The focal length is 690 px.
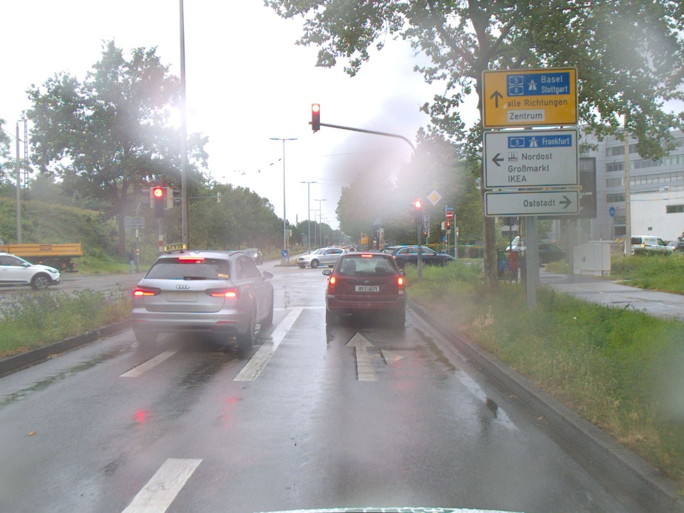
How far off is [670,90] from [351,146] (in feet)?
20.9

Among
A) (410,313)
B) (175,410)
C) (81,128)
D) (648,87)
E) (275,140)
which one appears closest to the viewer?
(175,410)

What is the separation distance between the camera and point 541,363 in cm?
786

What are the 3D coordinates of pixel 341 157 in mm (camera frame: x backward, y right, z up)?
(-14243, -1, 1944)

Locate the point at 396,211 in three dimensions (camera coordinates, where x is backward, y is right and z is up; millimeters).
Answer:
(-14642, 1168, 910)

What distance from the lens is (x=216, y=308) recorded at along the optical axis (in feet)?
34.1

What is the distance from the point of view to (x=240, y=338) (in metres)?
10.4

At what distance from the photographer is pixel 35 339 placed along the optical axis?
9.88 m

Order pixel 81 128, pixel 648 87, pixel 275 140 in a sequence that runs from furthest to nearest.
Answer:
pixel 81 128, pixel 275 140, pixel 648 87

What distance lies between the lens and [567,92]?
1411 cm

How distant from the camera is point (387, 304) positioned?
13.7 m

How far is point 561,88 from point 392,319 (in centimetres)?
581

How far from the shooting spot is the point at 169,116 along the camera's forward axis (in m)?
76.0

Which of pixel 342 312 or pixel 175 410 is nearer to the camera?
pixel 175 410

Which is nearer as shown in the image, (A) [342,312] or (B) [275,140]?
(A) [342,312]

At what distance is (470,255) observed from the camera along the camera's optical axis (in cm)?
1450

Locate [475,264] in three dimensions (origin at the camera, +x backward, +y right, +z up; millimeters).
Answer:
(-14483, 2818, -163)

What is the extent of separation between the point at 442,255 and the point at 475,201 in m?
1.29

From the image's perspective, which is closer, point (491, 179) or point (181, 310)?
point (181, 310)

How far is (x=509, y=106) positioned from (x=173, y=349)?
8.34 metres

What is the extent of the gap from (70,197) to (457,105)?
68135 millimetres

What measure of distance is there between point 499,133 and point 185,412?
831 centimetres

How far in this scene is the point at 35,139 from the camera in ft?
236
